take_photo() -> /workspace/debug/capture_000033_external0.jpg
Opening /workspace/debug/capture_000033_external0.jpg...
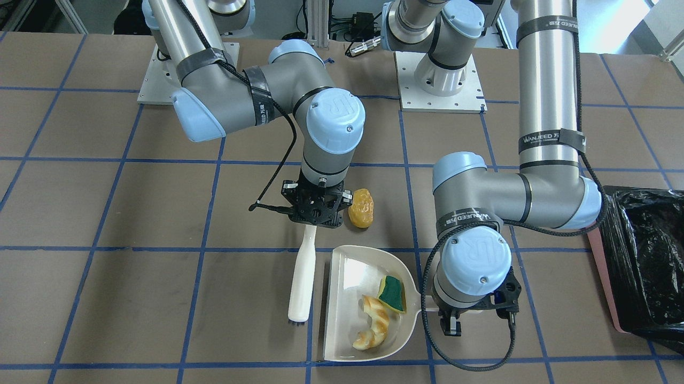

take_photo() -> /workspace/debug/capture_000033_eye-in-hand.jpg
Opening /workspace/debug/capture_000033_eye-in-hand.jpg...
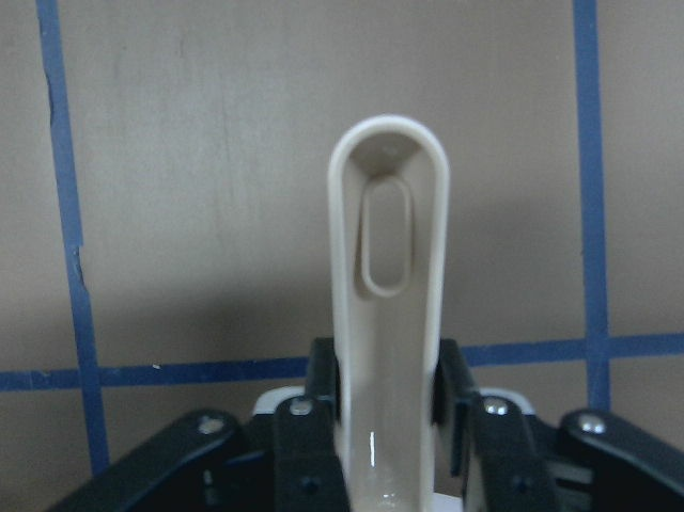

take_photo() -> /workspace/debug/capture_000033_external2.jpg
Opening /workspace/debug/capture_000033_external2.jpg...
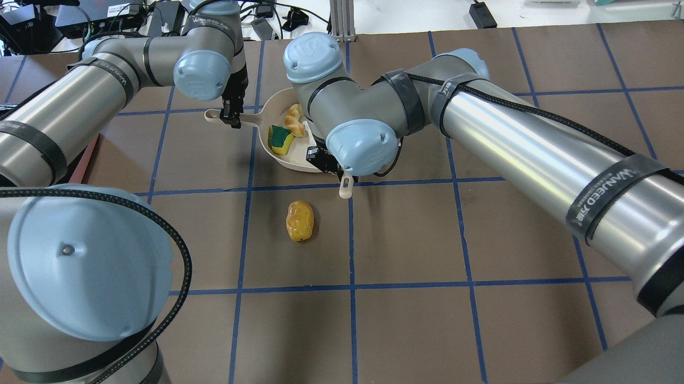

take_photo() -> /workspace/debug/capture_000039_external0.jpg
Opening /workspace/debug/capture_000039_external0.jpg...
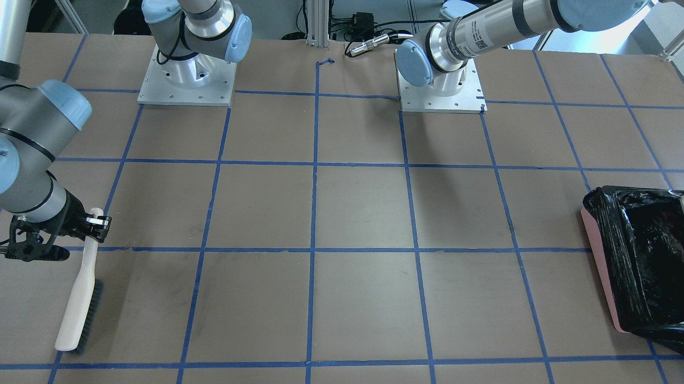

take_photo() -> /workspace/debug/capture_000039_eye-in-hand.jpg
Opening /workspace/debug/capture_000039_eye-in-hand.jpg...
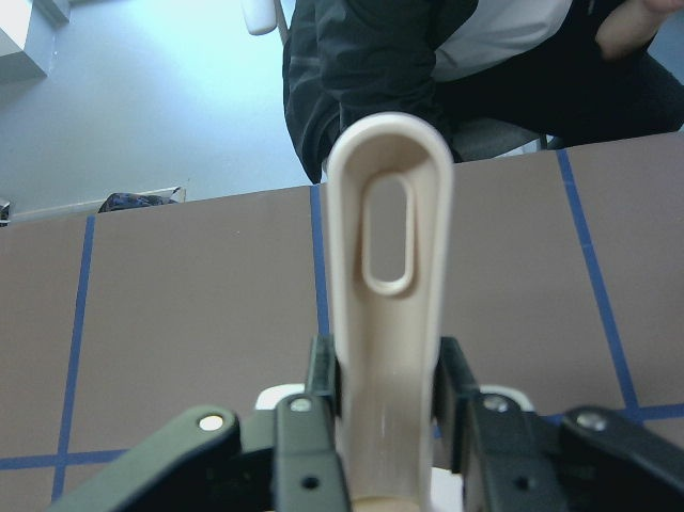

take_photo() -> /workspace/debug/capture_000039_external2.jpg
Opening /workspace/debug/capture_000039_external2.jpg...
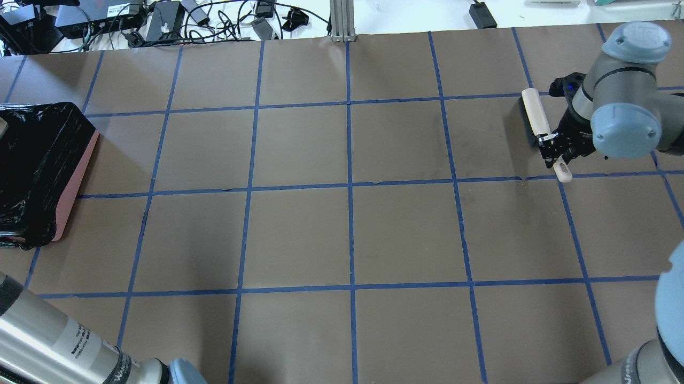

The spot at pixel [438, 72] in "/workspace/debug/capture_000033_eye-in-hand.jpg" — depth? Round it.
The estimated depth of the spot at pixel [438, 72] in "/workspace/debug/capture_000033_eye-in-hand.jpg" from the camera is 9 inches.
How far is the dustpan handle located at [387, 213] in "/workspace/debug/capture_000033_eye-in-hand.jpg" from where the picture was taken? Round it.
From where the picture was taken, the dustpan handle located at [387, 213] in "/workspace/debug/capture_000033_eye-in-hand.jpg" is about 9 inches away.
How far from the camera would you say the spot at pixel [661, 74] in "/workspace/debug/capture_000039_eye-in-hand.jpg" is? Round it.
The depth of the spot at pixel [661, 74] in "/workspace/debug/capture_000039_eye-in-hand.jpg" is 34 inches.
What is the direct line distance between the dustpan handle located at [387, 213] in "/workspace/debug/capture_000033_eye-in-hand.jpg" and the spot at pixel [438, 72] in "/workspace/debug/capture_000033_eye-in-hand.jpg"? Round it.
The dustpan handle located at [387, 213] in "/workspace/debug/capture_000033_eye-in-hand.jpg" and the spot at pixel [438, 72] in "/workspace/debug/capture_000033_eye-in-hand.jpg" sit about 3 inches from each other.
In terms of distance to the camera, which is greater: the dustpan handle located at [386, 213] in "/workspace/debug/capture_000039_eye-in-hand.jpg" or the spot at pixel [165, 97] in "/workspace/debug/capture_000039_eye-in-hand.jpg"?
Depth comparison of the dustpan handle located at [386, 213] in "/workspace/debug/capture_000039_eye-in-hand.jpg" and the spot at pixel [165, 97] in "/workspace/debug/capture_000039_eye-in-hand.jpg": the farther is the spot at pixel [165, 97] in "/workspace/debug/capture_000039_eye-in-hand.jpg".
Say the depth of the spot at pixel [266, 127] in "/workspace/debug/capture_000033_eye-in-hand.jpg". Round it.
As far as I can tell, the spot at pixel [266, 127] in "/workspace/debug/capture_000033_eye-in-hand.jpg" is 9 inches from the camera.
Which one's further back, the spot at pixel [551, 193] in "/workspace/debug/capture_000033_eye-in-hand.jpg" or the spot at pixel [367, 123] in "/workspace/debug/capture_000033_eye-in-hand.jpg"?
Of the spot at pixel [551, 193] in "/workspace/debug/capture_000033_eye-in-hand.jpg" and the spot at pixel [367, 123] in "/workspace/debug/capture_000033_eye-in-hand.jpg", the one with the larger depth is the spot at pixel [551, 193] in "/workspace/debug/capture_000033_eye-in-hand.jpg".
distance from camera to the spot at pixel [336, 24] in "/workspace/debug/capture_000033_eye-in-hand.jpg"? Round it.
In camera coordinates, the spot at pixel [336, 24] in "/workspace/debug/capture_000033_eye-in-hand.jpg" has a depth of 9 inches.
